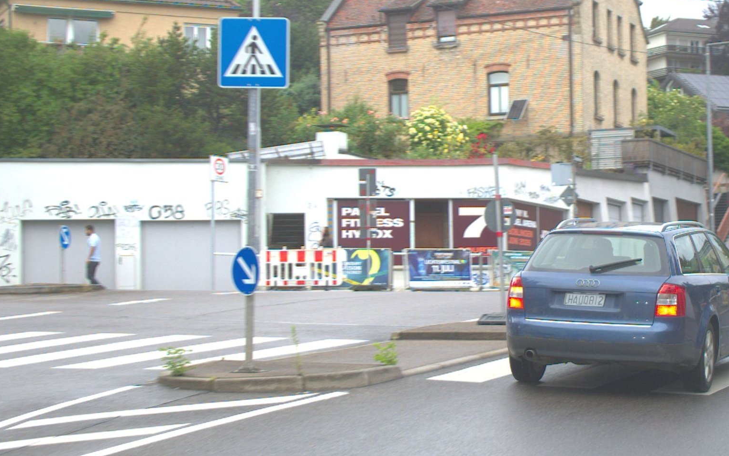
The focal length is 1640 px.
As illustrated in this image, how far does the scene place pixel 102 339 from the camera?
1907 cm

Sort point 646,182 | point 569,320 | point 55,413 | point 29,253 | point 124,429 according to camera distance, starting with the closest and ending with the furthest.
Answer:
point 124,429, point 55,413, point 569,320, point 29,253, point 646,182

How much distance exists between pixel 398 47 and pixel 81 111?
87.1 ft

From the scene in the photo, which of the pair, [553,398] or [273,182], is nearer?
[553,398]

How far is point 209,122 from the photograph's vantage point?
46929 millimetres

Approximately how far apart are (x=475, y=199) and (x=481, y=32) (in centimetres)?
2730

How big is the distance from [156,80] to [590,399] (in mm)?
35375

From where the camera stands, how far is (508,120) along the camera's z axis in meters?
69.5

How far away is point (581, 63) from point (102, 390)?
56.3 meters

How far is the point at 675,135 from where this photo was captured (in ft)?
209

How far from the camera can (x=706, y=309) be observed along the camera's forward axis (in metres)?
13.0

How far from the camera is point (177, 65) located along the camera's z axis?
156 feet

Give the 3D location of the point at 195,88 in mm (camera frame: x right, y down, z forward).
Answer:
(-5012, -4116, 48764)

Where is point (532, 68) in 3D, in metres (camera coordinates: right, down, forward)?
(7.12, -6.70, 69.38)

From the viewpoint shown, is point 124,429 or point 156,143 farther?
point 156,143

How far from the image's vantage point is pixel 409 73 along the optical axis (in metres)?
71.7

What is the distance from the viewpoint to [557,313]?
13229mm

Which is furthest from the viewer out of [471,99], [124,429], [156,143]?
[471,99]

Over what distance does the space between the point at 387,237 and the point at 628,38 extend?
32327 millimetres

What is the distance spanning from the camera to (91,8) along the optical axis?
61109 millimetres

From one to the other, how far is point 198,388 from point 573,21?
186 feet

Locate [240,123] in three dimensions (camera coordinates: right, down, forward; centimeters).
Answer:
(-376, -314, 4978)

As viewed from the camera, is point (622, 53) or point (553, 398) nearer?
point (553, 398)
